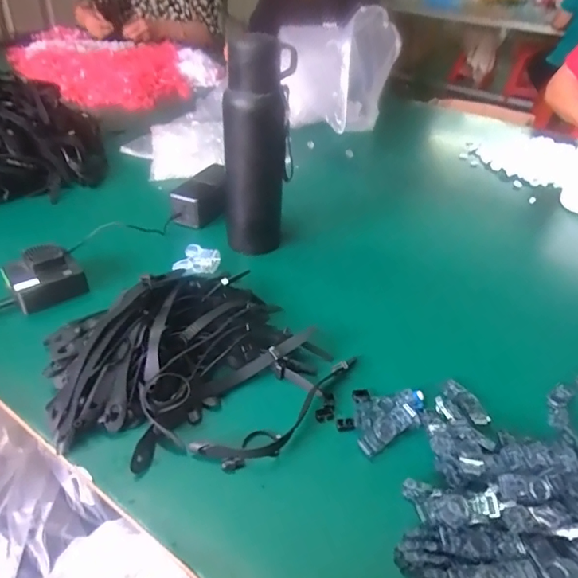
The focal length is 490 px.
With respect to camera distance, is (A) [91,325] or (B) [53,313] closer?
(A) [91,325]

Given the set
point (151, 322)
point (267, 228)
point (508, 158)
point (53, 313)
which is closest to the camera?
point (151, 322)

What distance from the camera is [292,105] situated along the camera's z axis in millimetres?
1010

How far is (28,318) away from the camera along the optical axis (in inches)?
22.06

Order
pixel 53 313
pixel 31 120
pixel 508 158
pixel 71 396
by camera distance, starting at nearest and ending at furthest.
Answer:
pixel 71 396
pixel 53 313
pixel 31 120
pixel 508 158

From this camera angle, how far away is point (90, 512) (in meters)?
1.016

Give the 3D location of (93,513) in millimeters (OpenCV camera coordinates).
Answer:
(-409, 468, 1018)

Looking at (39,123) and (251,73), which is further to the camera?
(39,123)

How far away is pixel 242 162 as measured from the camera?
0.636 metres

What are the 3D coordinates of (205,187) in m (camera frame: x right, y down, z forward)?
(-0.130, -0.157, 0.752)

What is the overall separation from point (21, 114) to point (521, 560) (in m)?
0.933

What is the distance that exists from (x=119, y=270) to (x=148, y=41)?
4.612ft

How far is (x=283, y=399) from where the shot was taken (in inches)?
19.28

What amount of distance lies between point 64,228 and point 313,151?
49.5cm

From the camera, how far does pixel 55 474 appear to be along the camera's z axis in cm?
101.8

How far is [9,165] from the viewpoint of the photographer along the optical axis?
0.792 metres

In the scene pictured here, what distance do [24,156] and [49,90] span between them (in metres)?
0.171

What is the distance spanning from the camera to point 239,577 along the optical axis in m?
0.406

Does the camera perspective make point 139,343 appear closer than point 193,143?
Yes

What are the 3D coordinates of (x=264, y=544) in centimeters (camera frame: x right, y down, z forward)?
(-2.0, 21.6, 41.1)

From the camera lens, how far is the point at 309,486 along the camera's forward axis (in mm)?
420

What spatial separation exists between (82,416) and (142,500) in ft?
0.298

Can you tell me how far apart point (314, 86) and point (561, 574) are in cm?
91.0
